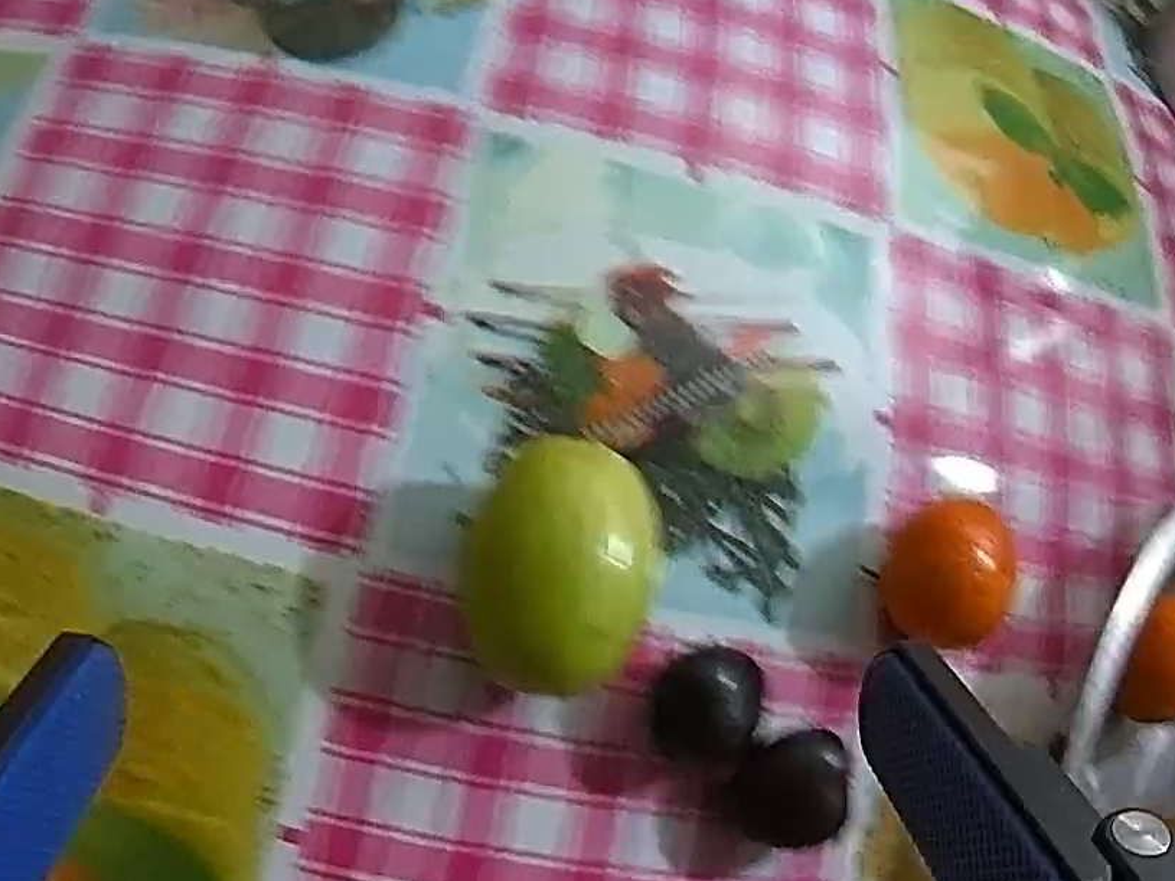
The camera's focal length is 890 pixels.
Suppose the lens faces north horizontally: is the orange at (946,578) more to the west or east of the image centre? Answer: east
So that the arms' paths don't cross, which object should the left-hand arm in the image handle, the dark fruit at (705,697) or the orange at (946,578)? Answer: the dark fruit
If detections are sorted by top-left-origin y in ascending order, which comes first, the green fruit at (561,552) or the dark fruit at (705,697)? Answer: the green fruit
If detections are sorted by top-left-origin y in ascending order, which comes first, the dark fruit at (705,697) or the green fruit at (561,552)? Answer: the green fruit
